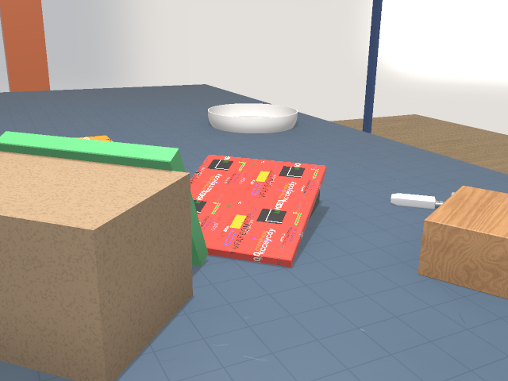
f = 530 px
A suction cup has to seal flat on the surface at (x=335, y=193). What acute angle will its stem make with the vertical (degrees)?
0
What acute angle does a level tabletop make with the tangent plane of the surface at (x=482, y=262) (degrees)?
90
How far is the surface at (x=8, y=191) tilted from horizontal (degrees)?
0
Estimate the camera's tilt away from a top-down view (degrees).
72
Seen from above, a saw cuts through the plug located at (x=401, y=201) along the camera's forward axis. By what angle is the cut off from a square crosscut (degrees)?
15
